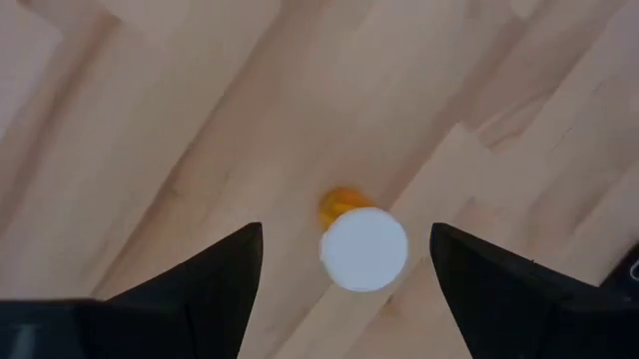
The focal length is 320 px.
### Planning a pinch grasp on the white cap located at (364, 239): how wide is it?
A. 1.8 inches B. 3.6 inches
A

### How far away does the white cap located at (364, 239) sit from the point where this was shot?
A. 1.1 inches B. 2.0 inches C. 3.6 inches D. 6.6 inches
D

